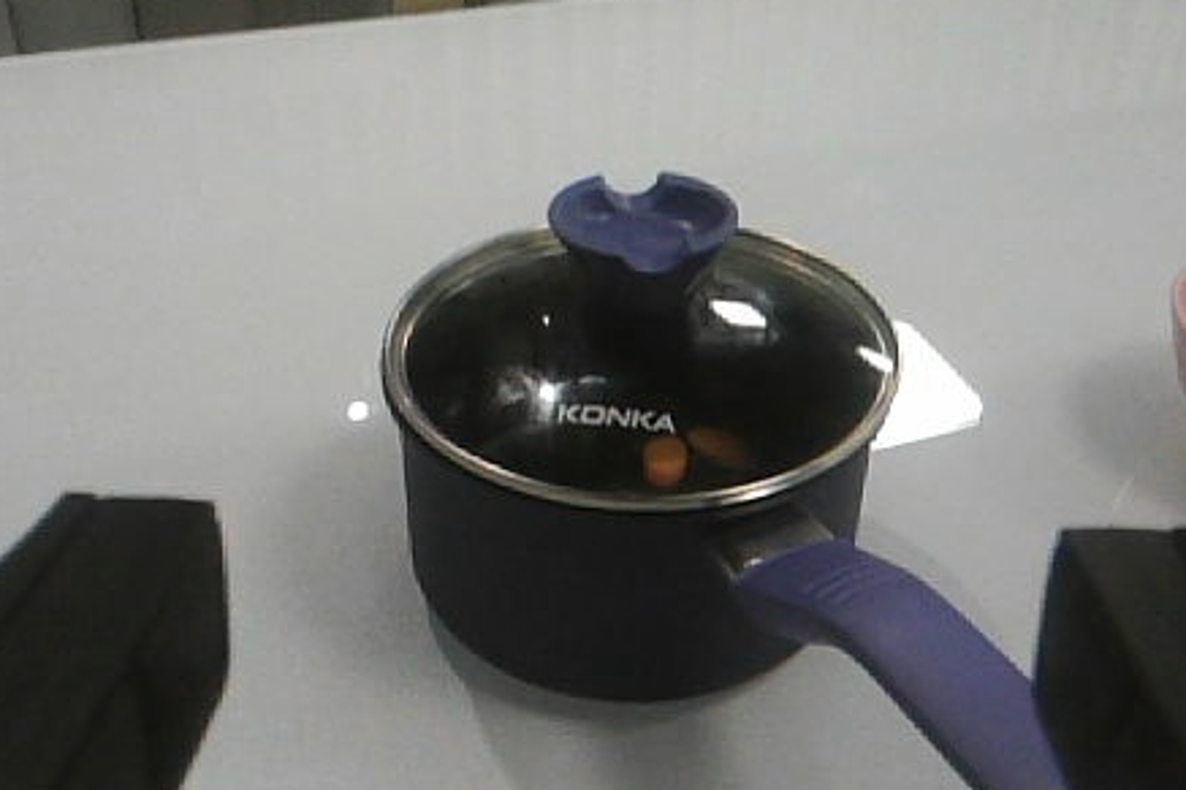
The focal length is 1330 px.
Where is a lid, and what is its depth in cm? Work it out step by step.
Pixel: (630, 356)
Edge pixels: (386, 342), (894, 342)
Span in pixels = 894 − 386 = 508 px
Physical span ≈ 16.7 cm
Depth = focal length × physical span / span in pixels = 1330 × 16.7 / 508 = 43.7 cm
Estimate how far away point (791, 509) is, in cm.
38.3
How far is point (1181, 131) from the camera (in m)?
0.822
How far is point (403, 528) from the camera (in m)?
0.491
